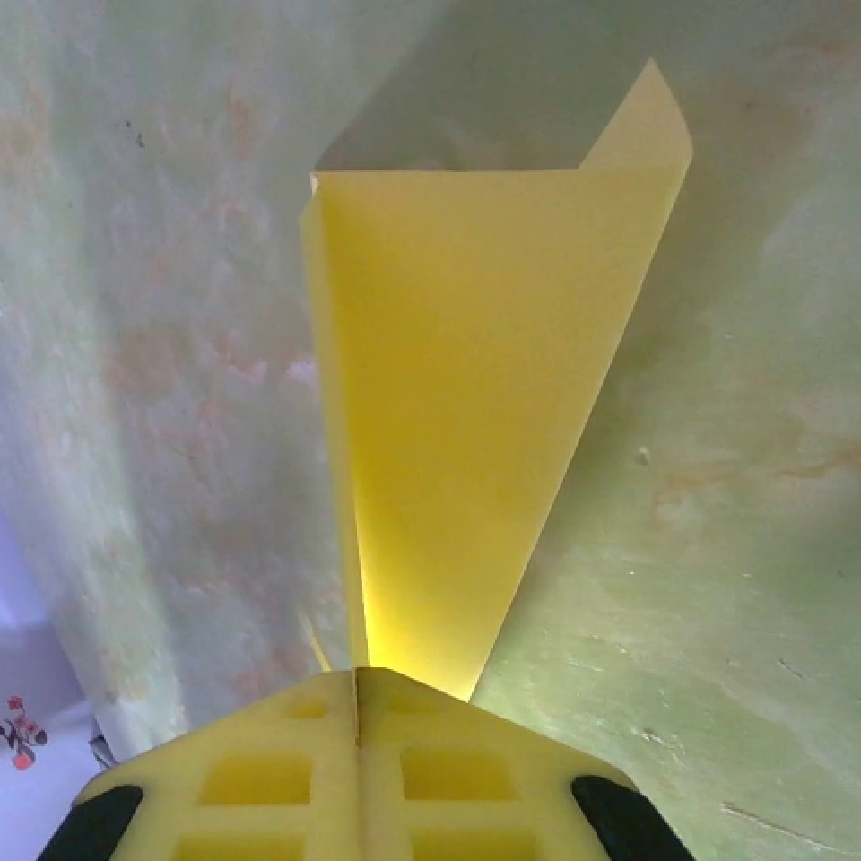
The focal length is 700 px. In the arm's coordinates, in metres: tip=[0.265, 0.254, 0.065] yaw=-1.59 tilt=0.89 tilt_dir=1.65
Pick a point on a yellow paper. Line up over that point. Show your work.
Yellow paper: at (472, 295)
Spot straight below the gripper: (587, 541)
Offset right in the picture ≈ -0.024 m
Offset up in the picture ≈ 0.041 m
Picture right, in the arm's axes = (cos(yaw), sin(yaw)) = (cos(-1.59), sin(-1.59)) = (-0.019, -1.000)
Picture up, in the arm's axes = (-sin(yaw), cos(yaw)) = (1.000, -0.019)
Move = offset right × picture right + offset up × picture up = -0.024 × (-0.019, -1.000) + 0.041 × (1.000, -0.019) = (0.041, 0.023) m
Goal = tip + move = (0.265, 0.254) + (0.041, 0.023) = (0.306, 0.277) m
Length of the move = √(0.041² + 0.023²) = 0.047 m
Lined up before the move (within 0.02 m)? 0.047 ≥ 0.02, so no
